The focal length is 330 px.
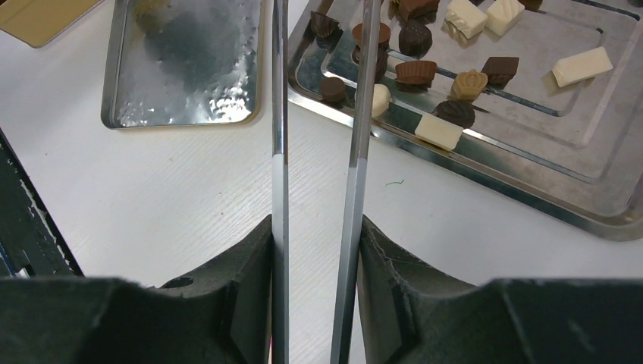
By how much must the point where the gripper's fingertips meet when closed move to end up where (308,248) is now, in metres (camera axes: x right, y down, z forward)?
(-0.009, 0.043, 0.153)

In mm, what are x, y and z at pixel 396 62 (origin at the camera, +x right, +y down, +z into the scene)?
(73, -116, 314)

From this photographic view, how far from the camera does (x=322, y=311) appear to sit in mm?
292

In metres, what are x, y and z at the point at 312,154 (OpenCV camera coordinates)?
(-0.007, -0.028, 0.317)

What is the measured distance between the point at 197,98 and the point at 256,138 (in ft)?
0.269

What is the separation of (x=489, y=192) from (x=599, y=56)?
0.459 ft

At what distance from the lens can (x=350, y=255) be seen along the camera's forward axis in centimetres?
12.4

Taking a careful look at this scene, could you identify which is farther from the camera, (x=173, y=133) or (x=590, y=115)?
(x=173, y=133)

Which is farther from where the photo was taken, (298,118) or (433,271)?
(298,118)

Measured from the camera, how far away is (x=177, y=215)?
1.097ft

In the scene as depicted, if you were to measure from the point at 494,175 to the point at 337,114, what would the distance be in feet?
0.487

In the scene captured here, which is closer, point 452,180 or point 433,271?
point 433,271

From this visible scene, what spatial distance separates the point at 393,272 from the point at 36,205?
0.449 metres

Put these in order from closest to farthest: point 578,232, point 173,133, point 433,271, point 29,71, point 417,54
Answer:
point 433,271 → point 578,232 → point 417,54 → point 173,133 → point 29,71

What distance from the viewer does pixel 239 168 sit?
32.9 cm

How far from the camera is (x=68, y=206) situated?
0.363 metres

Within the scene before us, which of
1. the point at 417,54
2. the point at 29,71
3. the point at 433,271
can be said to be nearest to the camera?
the point at 433,271

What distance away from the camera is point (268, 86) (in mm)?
337

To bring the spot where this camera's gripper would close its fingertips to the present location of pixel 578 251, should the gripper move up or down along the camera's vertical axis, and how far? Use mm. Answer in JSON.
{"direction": "down", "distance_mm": 38}

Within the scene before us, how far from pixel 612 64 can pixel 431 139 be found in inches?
6.51

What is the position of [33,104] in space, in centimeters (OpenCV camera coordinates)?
(-35.0, -9.6, 39.7)

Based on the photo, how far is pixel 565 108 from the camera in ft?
0.915

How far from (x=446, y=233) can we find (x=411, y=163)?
6.9cm

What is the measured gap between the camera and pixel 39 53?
0.409 m

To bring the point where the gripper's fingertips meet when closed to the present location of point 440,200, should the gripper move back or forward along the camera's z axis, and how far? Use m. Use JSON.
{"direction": "forward", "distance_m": 0.138}

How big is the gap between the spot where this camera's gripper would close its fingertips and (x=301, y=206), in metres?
0.162

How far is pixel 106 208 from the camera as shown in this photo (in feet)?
1.158
